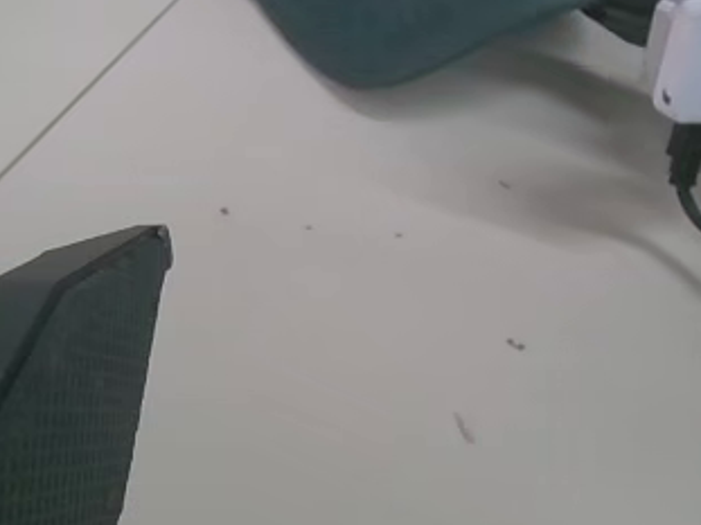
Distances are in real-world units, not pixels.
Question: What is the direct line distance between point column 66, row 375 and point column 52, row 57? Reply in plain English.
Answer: I'd say 37.4 centimetres.

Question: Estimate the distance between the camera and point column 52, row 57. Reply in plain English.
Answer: About 41.6 centimetres from the camera.

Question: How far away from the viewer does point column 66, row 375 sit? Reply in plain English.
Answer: Approximately 7.6 centimetres.

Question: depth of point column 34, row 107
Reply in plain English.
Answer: 39.3 centimetres from the camera.

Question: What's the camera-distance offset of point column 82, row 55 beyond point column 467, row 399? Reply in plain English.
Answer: It's 10.7 centimetres farther away.

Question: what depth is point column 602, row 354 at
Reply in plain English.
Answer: That's 32.6 centimetres.

